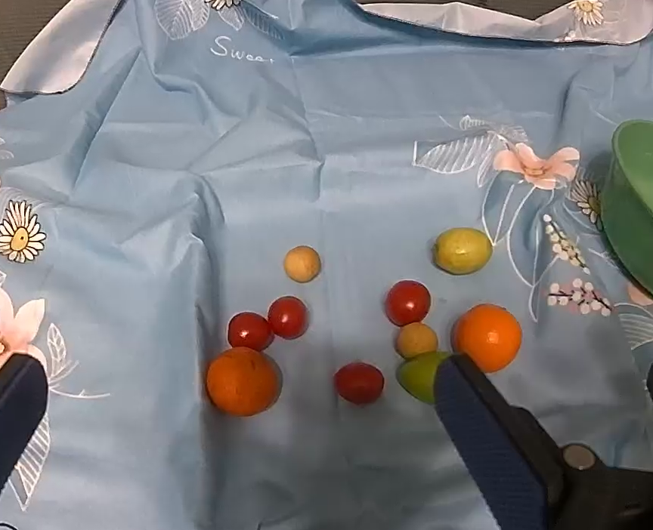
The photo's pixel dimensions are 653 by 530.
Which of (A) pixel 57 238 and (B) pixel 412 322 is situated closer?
(B) pixel 412 322

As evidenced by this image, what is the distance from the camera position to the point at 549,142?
461 millimetres

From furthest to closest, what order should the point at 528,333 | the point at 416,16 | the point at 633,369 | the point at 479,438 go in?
1. the point at 416,16
2. the point at 528,333
3. the point at 633,369
4. the point at 479,438

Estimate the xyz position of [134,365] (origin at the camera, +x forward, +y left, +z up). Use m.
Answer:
(0.285, 0.125, -0.069)

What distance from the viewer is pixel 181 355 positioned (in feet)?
0.89

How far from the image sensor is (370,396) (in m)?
0.27

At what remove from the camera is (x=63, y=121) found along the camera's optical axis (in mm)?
438

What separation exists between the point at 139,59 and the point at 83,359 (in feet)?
1.33

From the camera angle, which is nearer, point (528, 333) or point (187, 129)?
point (528, 333)

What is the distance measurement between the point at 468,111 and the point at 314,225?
25.4 centimetres

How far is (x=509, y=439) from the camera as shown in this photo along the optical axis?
8.0cm

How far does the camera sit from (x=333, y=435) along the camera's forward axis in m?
0.27

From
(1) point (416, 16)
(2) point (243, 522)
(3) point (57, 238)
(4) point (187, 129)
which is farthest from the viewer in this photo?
(1) point (416, 16)

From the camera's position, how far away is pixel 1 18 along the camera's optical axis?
472 mm

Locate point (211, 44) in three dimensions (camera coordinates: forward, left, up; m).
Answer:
(0.543, 0.143, 0.289)

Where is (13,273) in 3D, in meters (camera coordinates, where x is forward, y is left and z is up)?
(0.307, 0.246, -0.011)

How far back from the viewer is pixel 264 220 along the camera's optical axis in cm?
37.9

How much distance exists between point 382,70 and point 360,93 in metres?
0.08

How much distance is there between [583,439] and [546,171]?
0.832 feet

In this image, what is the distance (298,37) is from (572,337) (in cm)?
48.2

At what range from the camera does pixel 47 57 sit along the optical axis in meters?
0.50

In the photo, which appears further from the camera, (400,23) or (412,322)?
(400,23)

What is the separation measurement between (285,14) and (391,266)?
0.37 m
